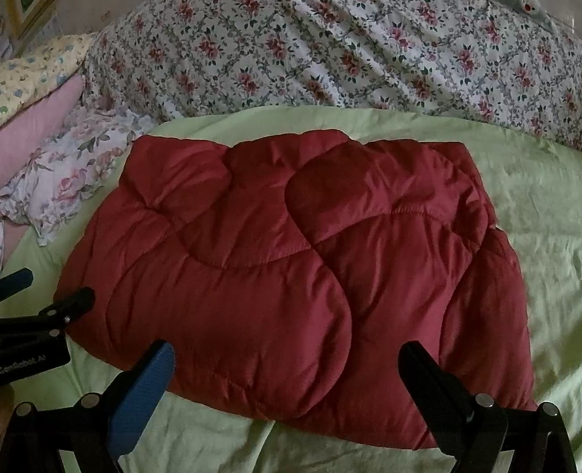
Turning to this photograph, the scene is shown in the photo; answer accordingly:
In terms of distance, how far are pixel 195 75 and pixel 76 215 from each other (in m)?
0.403

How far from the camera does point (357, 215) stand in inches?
8.14

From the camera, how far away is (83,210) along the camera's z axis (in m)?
0.474

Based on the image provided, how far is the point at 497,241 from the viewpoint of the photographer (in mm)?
182

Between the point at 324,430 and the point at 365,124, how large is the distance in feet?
1.619

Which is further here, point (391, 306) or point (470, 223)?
point (470, 223)

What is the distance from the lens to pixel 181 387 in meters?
0.171

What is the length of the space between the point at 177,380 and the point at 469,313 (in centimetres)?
21.1

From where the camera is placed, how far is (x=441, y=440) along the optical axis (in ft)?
0.198

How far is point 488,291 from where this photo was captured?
15.5cm

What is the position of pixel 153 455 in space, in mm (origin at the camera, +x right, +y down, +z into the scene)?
(-132, 205, 176)

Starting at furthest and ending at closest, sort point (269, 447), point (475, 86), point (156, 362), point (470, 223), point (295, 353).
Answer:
point (475, 86) > point (470, 223) > point (269, 447) > point (295, 353) > point (156, 362)

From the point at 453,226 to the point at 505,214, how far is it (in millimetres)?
177

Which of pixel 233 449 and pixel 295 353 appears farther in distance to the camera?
pixel 233 449

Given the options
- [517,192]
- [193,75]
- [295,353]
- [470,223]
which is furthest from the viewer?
[193,75]

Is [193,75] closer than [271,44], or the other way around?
[271,44]

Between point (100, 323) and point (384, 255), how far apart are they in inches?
9.54

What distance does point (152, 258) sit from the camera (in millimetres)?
214

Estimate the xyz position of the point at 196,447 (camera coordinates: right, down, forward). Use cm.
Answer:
(-8.5, 18.7, 18.3)

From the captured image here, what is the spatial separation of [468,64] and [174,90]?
64.3 cm

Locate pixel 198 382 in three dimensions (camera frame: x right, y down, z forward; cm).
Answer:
(-6.3, 9.8, 16.1)

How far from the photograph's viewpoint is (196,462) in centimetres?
17.3

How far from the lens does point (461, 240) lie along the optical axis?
19.1 centimetres
